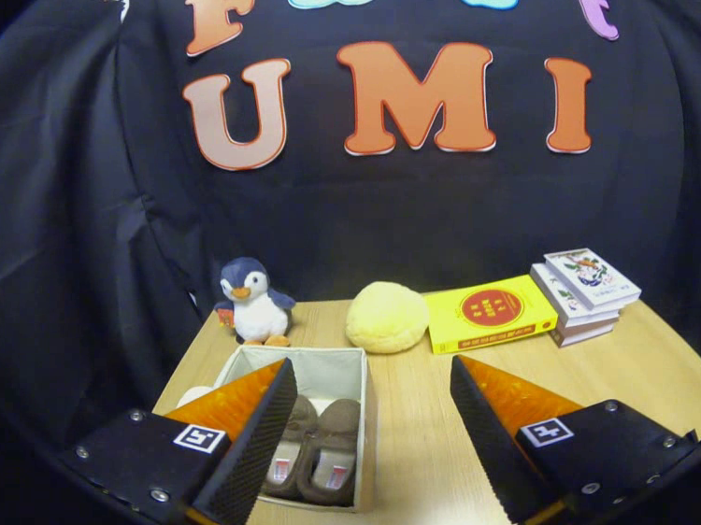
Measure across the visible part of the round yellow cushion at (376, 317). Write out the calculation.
True span: about 15.5 cm
Edges: (346, 315), (429, 321)
Span in the image = sqrt((429 - 346)^2 + (321 - 315)^2) = 83 px
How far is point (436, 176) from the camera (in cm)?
70.4
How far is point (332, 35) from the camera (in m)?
0.566
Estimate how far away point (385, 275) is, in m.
0.822
